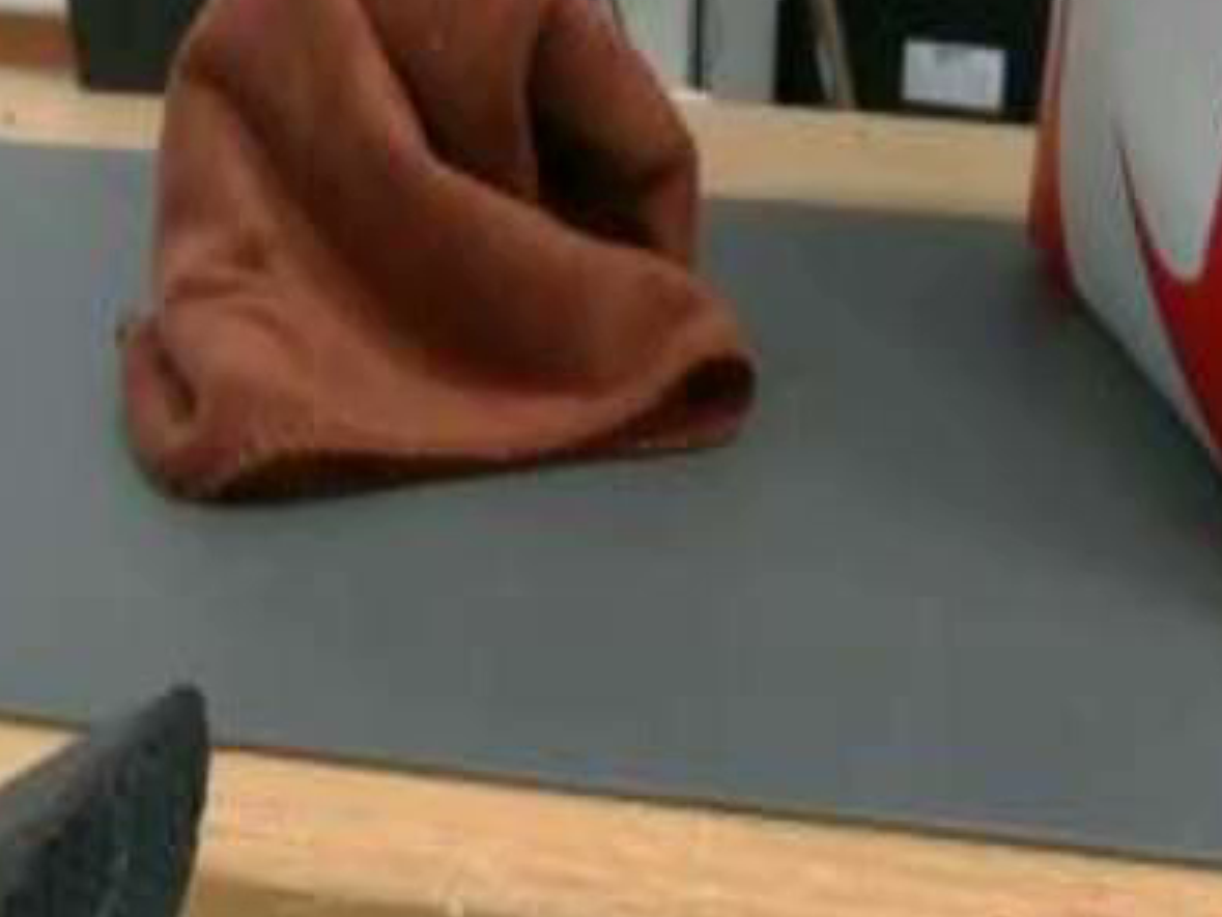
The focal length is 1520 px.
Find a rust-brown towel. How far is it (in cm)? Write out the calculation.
Pixel: (424, 262)
Edges: (157, 208), (691, 145)
Apparent size = √((691 - 157)² + (208 - 145)²) = 538 px
True size ≈ 12.5 cm
Distance = focal length · true size / apparent size = 1520 · 12.5 / 538 = 35.3 cm
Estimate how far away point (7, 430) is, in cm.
34.5
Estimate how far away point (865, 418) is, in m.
0.380
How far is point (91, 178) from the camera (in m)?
0.583
